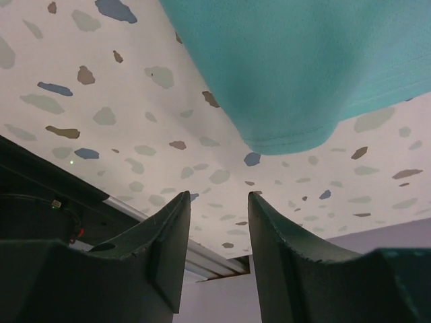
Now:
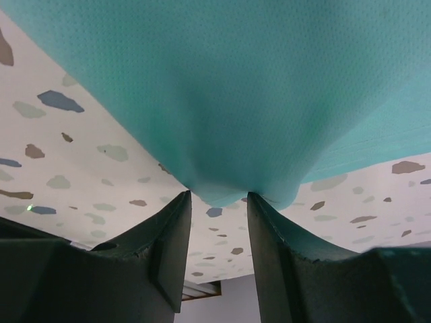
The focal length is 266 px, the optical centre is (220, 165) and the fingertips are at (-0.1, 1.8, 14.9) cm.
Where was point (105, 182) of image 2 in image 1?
[148, 117]
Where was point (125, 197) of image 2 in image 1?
[166, 137]
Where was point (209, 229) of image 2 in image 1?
[245, 182]
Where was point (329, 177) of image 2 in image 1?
[376, 110]
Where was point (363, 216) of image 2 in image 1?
[407, 169]
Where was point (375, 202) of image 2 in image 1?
[422, 149]
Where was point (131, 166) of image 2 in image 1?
[175, 95]
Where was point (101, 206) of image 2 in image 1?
[142, 149]
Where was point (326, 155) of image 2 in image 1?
[375, 79]
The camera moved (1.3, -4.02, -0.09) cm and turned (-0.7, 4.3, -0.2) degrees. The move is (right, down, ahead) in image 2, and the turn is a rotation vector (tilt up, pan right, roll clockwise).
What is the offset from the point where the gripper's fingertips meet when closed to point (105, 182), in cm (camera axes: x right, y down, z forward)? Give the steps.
Same point in image 1: (148, 117)
Lens distortion: small
With the camera's turn undone = (148, 117) rotated by (0.7, -4.3, 0.2) degrees = (126, 112)
Parallax in y = 112 - 182 = -70 px
Pixels from centre = 112 - 165 = -53 px
Depth = (focal length × move down - pixels from centre × move ahead) / parallax = (266 × (-4.02) - (-53) × (-0.09)) / (-70) = (-1069.32 - 4.77) / (-70) = -1074.09 / (-70) = 15.3 cm
Right of the camera = (x - centre x) × depth / focal length = (105 - 220) × 15.3 / 266 = -6.6 cm
Down from the camera = (y - centre y) × depth / focal length = (182 - 165) × 15.3 / 266 = 1.0 cm
From the fingertips = (right, down, depth) - fingertips = (-6.6, 1.0, 15.3) - (-0.1, 1.8, 14.9) = (-6.5, -0.8, 0.4) cm
Would closing now pinch that exact spot? no
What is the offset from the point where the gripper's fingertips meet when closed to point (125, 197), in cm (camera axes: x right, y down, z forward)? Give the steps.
Same point in image 1: (166, 137)
Lens distortion: small
With the camera's turn undone = (166, 137) rotated by (0.7, -4.3, 0.2) degrees = (145, 133)
Parallax in y = 133 - 197 = -64 px
Pixels from centre = 133 - 165 = -32 px
Depth = (focal length × move down - pixels from centre × move ahead) / parallax = (266 × (-4.02) - (-32) × (-0.09)) / (-64) = (-1069.32 - 2.88) / (-64) = -1072.2 / (-64) = 16.8 cm
Right of the camera = (x - centre x) × depth / focal length = (125 - 220) × 16.8 / 266 = -6.0 cm
Down from the camera = (y - centre y) × depth / focal length = (197 - 165) × 16.8 / 266 = 2.0 cm
From the fingertips = (right, down, depth) - fingertips = (-6.0, 2.0, 16.8) - (-0.1, 1.8, 14.9) = (-5.9, 0.2, 1.9) cm
Would closing now pinch that exact spot? no
